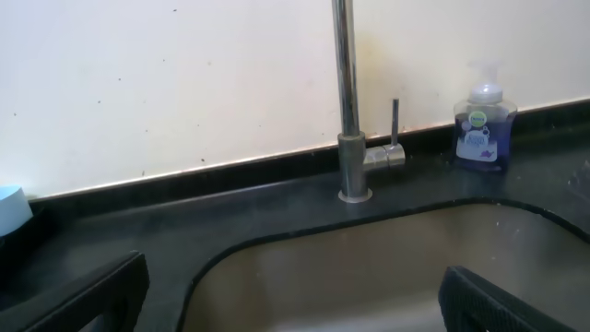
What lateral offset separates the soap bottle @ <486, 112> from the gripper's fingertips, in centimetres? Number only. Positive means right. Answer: +23.2
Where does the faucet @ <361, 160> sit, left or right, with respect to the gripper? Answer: right
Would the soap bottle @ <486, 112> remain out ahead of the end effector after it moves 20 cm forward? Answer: yes
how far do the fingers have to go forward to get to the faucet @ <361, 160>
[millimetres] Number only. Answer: 260
